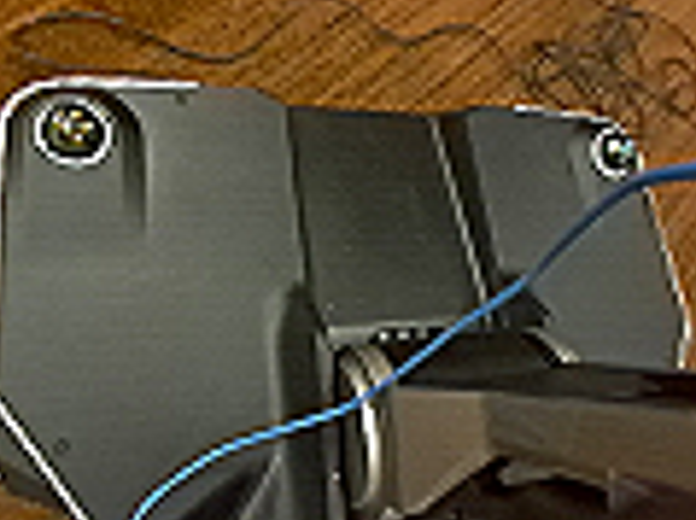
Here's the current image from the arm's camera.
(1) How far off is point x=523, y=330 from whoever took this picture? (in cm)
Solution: 41.6 centimeters
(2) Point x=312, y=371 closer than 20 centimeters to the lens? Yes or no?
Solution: No
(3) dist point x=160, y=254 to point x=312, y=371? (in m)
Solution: 0.147 meters
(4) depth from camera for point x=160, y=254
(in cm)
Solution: 41.0 centimeters
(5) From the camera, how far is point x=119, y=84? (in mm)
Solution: 432 millimeters
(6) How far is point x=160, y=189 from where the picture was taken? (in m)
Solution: 0.422 meters
